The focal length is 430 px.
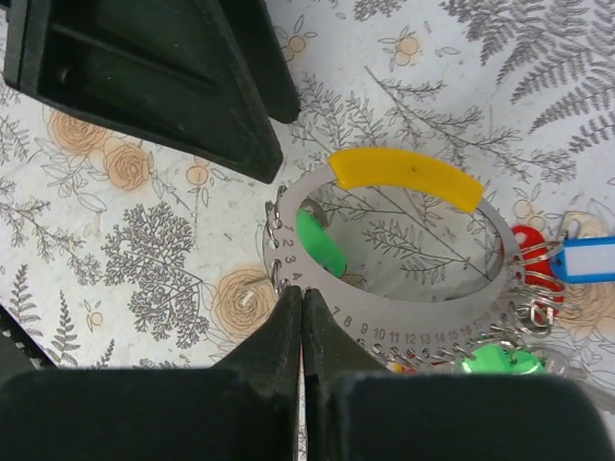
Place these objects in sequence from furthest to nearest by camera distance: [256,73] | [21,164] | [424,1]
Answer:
[21,164] > [424,1] > [256,73]

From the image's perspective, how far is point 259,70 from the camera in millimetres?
209

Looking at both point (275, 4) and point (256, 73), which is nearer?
point (256, 73)

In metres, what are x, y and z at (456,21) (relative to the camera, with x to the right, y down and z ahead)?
(0.078, -0.110, 0.228)

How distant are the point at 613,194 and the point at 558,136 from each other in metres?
0.040

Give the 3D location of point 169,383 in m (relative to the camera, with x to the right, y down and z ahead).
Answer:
(-0.011, 0.012, 0.033)

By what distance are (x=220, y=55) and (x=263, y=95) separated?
8.6cm

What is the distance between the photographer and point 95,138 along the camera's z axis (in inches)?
9.82

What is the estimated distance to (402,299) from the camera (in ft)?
0.732

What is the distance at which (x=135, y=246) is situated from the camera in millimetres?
243

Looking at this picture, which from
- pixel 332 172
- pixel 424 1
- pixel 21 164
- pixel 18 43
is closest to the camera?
pixel 18 43

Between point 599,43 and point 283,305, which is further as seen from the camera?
point 599,43

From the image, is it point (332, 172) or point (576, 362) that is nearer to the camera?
point (332, 172)

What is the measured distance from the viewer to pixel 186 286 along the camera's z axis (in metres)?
0.238

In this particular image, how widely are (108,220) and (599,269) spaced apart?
262mm

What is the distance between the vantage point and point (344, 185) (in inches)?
7.04

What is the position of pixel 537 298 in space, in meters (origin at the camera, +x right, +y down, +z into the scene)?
(0.117, 0.035, 0.215)

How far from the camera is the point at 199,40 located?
0.129 metres

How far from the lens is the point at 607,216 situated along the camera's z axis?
213mm

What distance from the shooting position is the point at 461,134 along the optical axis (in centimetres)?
22.4

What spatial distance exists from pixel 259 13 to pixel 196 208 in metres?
0.104

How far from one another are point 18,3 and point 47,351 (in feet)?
0.660

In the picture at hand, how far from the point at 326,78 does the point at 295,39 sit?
2.8 centimetres
